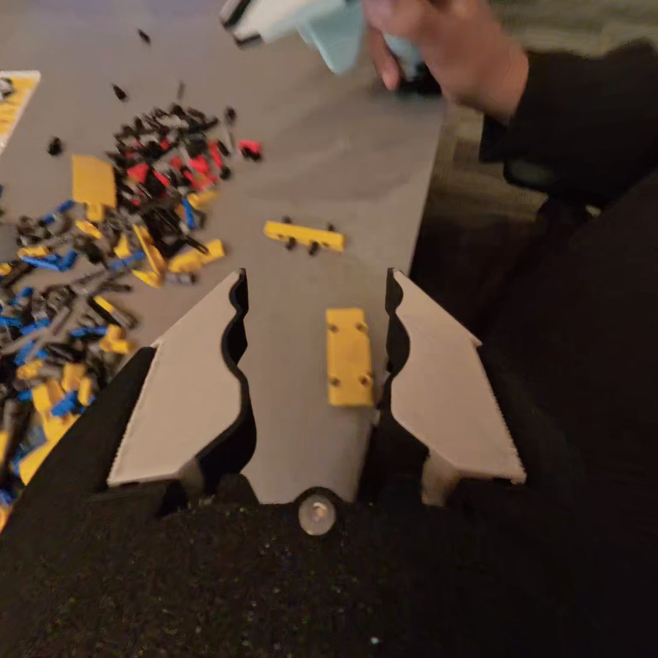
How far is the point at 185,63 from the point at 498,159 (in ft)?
1.001

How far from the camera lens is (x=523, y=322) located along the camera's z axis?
22.7cm

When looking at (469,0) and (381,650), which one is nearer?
(381,650)

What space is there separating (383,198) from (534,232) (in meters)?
0.206

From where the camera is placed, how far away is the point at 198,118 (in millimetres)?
264

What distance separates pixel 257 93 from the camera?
0.897 ft

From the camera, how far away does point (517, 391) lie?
0.266 ft

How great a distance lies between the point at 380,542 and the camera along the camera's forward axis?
5.2cm

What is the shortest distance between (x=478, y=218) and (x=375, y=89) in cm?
19.0

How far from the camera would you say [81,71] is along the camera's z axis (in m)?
0.288

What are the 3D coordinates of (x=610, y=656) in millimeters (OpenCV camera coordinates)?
(34, 39, 44)

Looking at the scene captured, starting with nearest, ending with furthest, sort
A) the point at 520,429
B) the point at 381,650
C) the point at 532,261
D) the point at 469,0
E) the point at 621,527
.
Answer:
the point at 381,650 < the point at 520,429 < the point at 621,527 < the point at 469,0 < the point at 532,261

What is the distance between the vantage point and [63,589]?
0.161 feet

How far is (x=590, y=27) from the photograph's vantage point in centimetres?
137.2

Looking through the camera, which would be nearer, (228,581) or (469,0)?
(228,581)

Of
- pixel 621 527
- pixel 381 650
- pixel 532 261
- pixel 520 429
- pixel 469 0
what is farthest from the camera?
pixel 532 261

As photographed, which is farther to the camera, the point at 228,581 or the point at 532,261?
the point at 532,261

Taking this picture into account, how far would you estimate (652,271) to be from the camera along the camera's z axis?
0.167 meters

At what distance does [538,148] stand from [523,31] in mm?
1753

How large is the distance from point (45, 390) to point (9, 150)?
0.225 metres

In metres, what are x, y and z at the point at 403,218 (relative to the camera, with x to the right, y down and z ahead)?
(0.053, -0.080, 0.230)

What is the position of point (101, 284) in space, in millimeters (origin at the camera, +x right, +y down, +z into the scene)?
(-151, -31, 212)

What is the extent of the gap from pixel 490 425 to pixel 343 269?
0.160 m
